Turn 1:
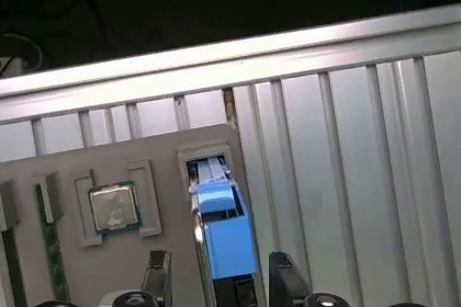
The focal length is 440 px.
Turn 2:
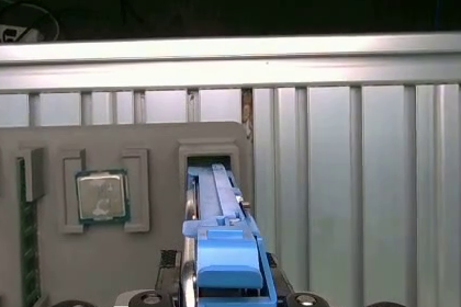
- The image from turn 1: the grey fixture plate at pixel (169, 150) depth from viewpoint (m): 0.351
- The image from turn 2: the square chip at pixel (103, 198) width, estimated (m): 0.036
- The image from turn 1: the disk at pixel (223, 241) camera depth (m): 0.198
